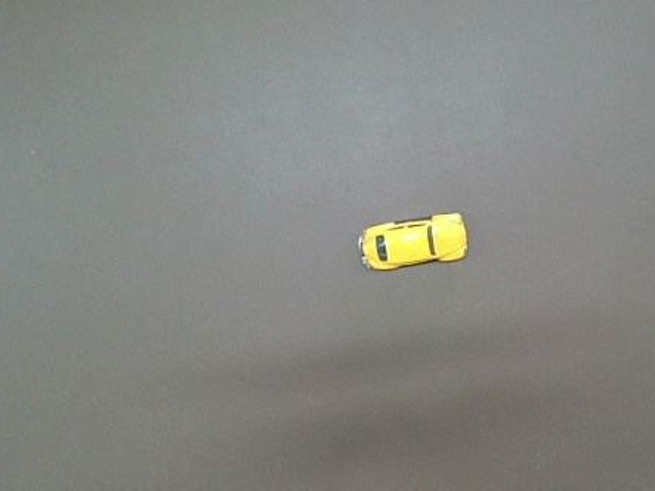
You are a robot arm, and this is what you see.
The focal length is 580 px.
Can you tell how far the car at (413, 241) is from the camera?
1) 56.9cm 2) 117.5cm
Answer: 1) 56.9cm
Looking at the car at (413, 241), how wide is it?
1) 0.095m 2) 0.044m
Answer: 2) 0.044m
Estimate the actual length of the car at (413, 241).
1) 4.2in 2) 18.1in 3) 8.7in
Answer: 1) 4.2in
